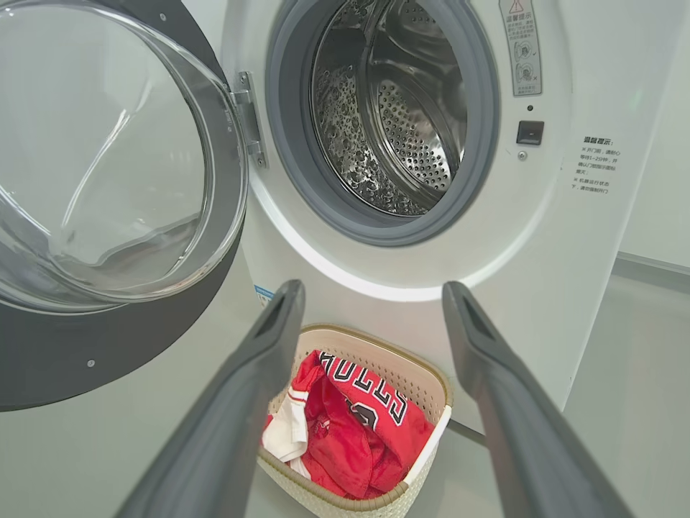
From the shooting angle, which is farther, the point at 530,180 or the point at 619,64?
the point at 530,180

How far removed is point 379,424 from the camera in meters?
0.419

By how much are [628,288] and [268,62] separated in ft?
2.913

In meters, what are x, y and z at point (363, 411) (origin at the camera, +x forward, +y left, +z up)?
(0.434, -0.022, -0.187)

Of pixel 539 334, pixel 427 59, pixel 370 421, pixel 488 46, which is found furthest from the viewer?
pixel 427 59

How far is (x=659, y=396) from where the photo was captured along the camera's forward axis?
540 mm

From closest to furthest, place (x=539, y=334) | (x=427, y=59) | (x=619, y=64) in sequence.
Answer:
(x=619, y=64), (x=539, y=334), (x=427, y=59)

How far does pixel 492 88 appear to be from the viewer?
29.4 cm

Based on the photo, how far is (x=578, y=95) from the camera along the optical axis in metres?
0.249

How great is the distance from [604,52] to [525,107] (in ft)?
0.220

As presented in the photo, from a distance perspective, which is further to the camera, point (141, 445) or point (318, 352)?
point (141, 445)

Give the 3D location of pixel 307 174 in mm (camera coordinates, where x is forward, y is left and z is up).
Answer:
(501, 53, 120)

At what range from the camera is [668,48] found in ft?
0.681

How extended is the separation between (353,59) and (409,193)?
10.89 inches

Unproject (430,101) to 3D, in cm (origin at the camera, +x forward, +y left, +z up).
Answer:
(64.1, -15.7, 28.9)

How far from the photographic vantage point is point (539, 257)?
0.323 metres

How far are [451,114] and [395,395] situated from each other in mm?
488

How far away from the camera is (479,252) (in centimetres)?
37.7

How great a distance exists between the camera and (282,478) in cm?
39.4

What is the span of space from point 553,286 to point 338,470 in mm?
311

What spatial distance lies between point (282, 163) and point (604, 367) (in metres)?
0.647

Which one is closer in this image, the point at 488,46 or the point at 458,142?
the point at 488,46

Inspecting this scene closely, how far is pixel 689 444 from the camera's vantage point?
1.534 ft
